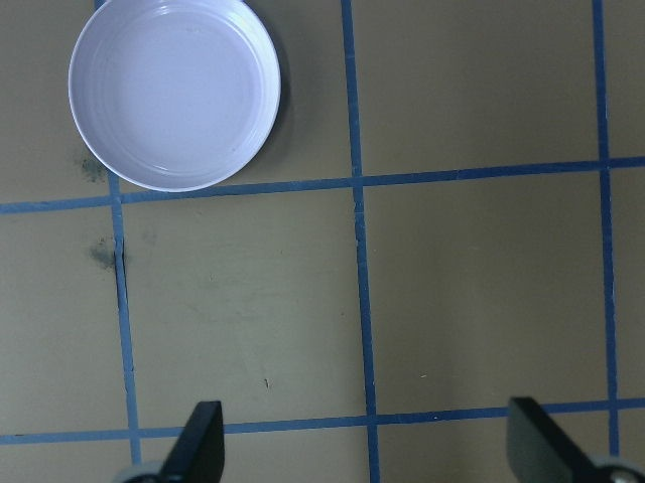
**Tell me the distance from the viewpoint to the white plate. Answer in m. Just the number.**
0.455

